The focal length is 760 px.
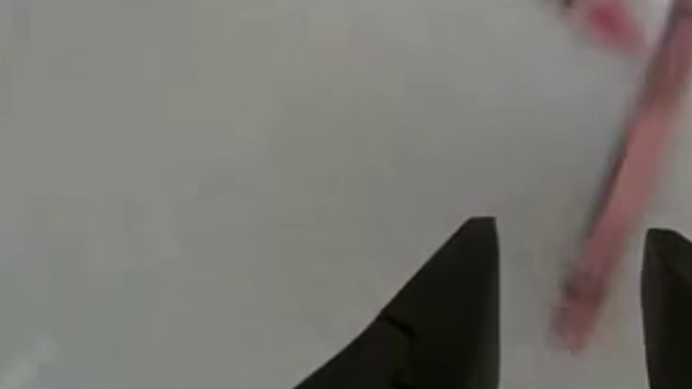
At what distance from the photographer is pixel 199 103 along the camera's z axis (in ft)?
0.736

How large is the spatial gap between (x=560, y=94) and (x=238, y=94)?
0.296ft

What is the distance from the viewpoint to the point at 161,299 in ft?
0.757

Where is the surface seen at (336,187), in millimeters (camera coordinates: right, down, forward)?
(-2, -2, 215)

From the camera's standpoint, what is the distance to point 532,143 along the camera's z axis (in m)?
0.200

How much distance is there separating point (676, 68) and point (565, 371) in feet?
0.288

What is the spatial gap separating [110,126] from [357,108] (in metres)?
0.072

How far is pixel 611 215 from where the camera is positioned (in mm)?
195

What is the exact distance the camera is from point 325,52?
0.214 m

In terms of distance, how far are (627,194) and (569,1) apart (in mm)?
55

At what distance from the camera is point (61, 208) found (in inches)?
9.32

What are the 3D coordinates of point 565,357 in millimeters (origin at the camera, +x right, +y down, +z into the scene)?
(60, 45, 202)

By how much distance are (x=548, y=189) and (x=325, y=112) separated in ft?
0.215

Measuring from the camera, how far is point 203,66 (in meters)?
0.223

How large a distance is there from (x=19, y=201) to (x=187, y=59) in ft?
0.210

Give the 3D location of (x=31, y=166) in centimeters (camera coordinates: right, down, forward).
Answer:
(-8.8, -0.9, 23.8)

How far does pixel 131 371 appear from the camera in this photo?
0.769ft

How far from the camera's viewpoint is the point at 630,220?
0.194 m
